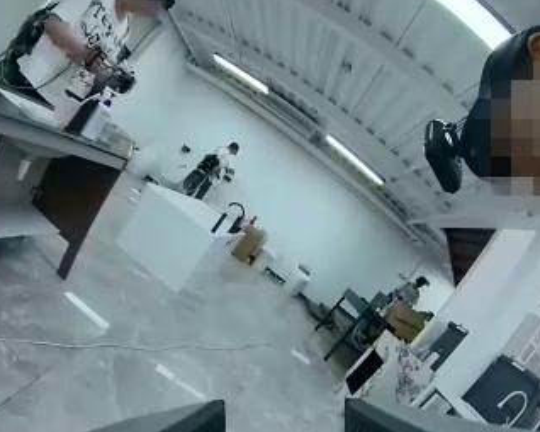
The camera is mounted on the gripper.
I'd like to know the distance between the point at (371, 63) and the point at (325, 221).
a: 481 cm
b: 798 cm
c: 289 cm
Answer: c: 289 cm
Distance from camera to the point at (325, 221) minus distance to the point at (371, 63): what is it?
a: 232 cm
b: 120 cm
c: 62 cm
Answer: a: 232 cm
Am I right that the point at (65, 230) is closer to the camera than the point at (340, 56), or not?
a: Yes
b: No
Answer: a: Yes
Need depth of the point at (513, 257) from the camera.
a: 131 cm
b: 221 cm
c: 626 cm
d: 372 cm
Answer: b: 221 cm
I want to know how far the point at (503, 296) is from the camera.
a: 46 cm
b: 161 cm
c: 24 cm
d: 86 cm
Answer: b: 161 cm
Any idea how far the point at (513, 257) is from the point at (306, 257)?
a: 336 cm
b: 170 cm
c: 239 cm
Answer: a: 336 cm
